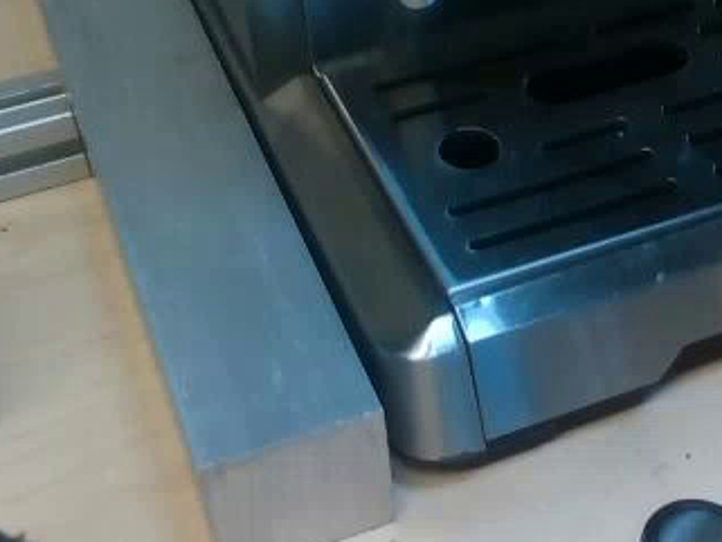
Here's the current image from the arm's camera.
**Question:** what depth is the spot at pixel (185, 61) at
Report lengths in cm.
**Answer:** Roughly 46.4 cm.

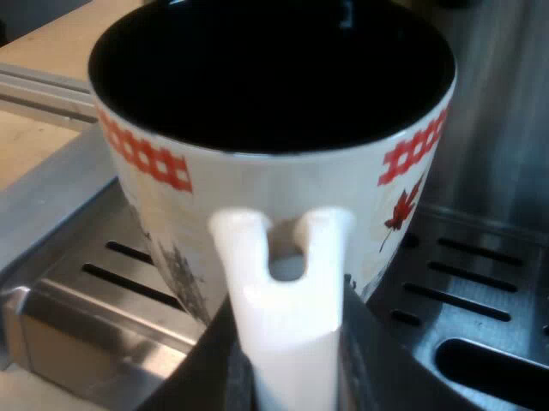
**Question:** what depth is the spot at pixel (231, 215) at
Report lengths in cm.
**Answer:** Roughly 10.1 cm.

